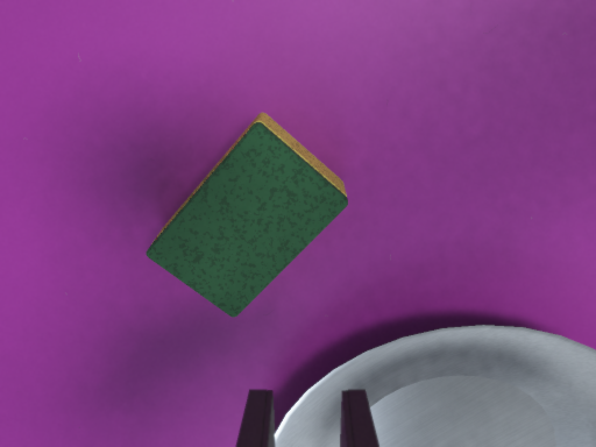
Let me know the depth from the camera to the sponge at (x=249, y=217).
~21.6 cm
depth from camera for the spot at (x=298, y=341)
~28.1 cm
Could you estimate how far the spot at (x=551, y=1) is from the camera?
~20.6 cm
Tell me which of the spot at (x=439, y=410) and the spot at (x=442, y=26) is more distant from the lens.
the spot at (x=439, y=410)
